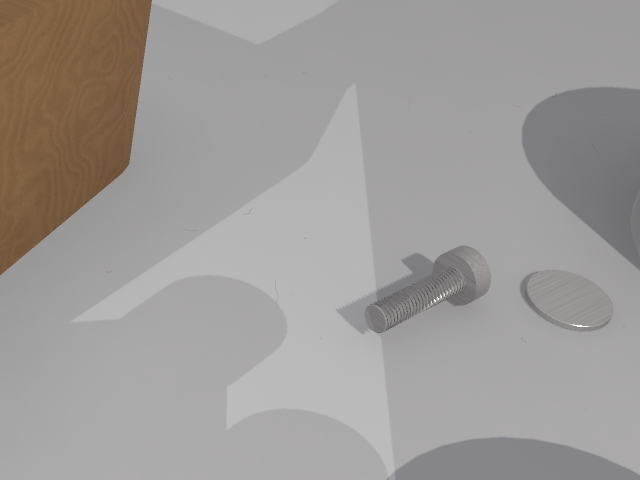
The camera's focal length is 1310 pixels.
Question: Give me the range from the camera to the bolt @ 447,283. In cm, please.
Answer: 35.0 centimeters, roughly.

Question: Say whether the coin @ 568,300 is located less than 20 centimeters from the camera that shot this. (Y/N)
Answer: N.

Question: What's the z-distance of the surface at 232,129 from the camera? In cm, please.
Answer: The surface at 232,129 sits about 41.1 centimeters away.

Question: What distance separates the coin @ 568,300 from the surface at 321,328? In cm, please.
Answer: Somewhere around 7.6 centimeters.

